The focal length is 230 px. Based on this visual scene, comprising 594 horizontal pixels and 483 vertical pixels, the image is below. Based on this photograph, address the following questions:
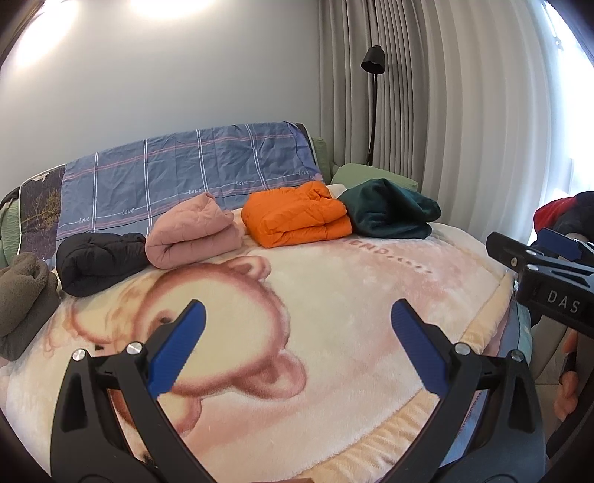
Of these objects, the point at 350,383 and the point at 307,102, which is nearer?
the point at 350,383

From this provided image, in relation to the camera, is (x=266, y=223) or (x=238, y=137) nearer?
(x=266, y=223)

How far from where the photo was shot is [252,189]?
1.155 m

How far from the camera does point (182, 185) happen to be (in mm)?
1018

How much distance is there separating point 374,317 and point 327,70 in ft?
5.948

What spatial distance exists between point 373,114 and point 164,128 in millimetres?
1266

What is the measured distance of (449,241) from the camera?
0.492 meters

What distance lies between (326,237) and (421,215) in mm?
236

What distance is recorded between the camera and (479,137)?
2.469ft

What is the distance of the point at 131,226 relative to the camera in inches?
34.21

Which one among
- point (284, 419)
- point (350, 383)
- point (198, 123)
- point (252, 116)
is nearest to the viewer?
point (284, 419)

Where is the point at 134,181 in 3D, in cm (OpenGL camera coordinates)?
(-80.7, 27.8, -91.1)

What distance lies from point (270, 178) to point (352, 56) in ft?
3.476

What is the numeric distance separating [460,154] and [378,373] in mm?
1140

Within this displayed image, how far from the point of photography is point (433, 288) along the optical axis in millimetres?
341

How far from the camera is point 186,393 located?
20.1cm

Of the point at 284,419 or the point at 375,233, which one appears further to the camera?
the point at 375,233

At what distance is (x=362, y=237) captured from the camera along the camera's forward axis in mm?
528

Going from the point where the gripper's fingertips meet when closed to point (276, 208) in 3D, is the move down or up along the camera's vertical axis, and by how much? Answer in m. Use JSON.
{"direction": "up", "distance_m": 0.098}

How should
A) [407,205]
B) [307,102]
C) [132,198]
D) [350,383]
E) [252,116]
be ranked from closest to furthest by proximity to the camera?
[350,383] < [407,205] < [132,198] < [252,116] < [307,102]

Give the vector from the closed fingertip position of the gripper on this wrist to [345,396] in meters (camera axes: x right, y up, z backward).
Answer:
(0.055, -0.144, -0.074)

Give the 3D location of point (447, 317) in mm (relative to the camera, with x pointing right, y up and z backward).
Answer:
(236, -126, -281)

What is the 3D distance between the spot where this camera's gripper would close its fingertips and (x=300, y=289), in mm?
244

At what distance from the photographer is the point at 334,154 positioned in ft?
5.356

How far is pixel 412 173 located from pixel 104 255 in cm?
135.0

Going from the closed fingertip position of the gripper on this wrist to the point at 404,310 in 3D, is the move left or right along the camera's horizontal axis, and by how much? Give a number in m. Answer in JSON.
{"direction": "right", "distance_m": 0.051}

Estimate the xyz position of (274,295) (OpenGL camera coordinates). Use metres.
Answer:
(-0.035, -0.095, -0.356)
